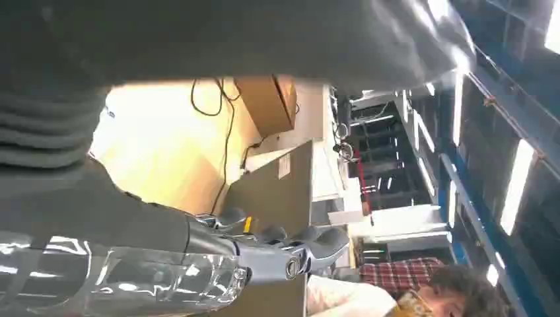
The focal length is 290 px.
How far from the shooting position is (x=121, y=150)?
40.6 cm

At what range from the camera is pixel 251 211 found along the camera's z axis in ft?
1.82

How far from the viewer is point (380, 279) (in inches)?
77.96

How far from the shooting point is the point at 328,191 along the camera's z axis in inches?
30.36

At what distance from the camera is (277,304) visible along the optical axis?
0.37m
